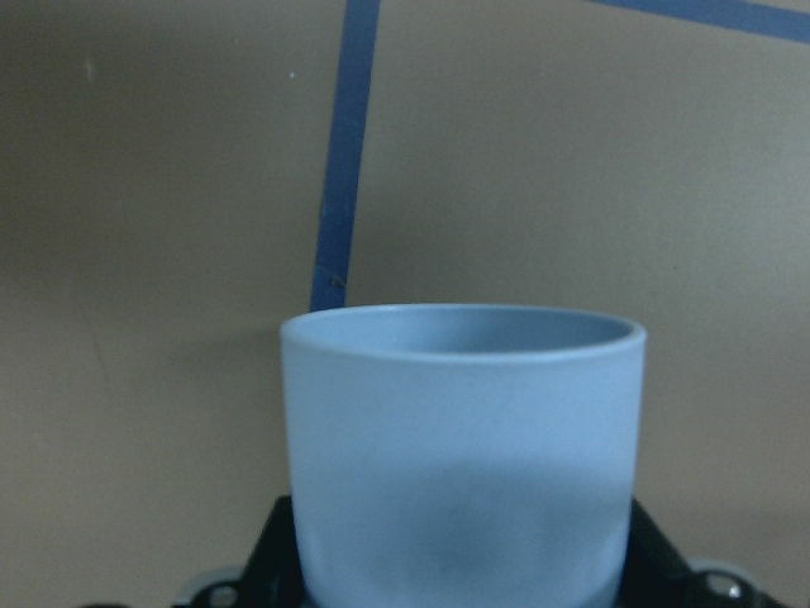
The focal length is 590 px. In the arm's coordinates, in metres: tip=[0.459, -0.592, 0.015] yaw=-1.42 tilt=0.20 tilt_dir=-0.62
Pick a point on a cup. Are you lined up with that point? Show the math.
Cup: at (462, 436)
Spot straight below the gripper: (451, 517)
Gap right in the image: about -0.008 m
Gap up in the image: about 0.032 m
Image right, in the arm's axes = (cos(yaw), sin(yaw)) = (cos(-1.42), sin(-1.42)) = (0.150, -0.989)
Image up, in the arm's axes = (-sin(yaw), cos(yaw)) = (0.989, 0.150)
Move = gap right * image right + gap up * image up = -0.008 * (0.150, -0.989) + 0.032 * (0.989, 0.150) = (0.030, 0.013) m
New position = tip + move = (0.459, -0.592) + (0.030, 0.013) = (0.489, -0.579) m
Distance to move = sqrt(0.030^2 + 0.013^2) = 0.033 m
Lined up (within 0.02 m)? 0.033 >= 0.02, so no
